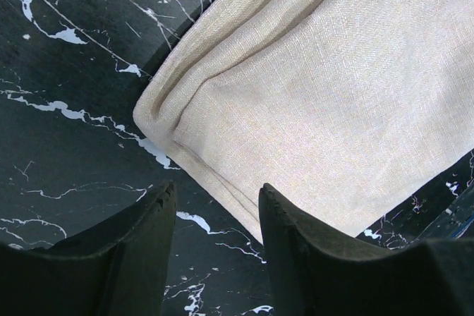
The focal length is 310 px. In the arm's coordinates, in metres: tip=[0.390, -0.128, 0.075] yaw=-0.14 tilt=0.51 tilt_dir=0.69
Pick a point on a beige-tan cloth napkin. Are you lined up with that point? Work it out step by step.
Beige-tan cloth napkin: pixel (333, 84)
Spot straight below the gripper: (189, 143)
Gap right in the picture ≈ 0.102 m
Gap up in the picture ≈ 0.026 m
Picture right, in the arm's axes = (cos(yaw), sin(yaw)) = (cos(-0.14), sin(-0.14)) = (0.990, -0.140)
Picture up, in the arm's axes = (-sin(yaw), cos(yaw)) = (0.140, 0.990)
Move = gap right · picture right + gap up · picture up = 0.102 · (0.990, -0.140) + 0.026 · (0.140, 0.990) = (0.105, 0.011) m
Goal = tip + move = (0.390, -0.128) + (0.105, 0.011) = (0.495, -0.117) m
Distance to move = √(0.105² + 0.011²) = 0.106 m
Lined up (within 0.02 m)? 0.106 ≥ 0.02, so no
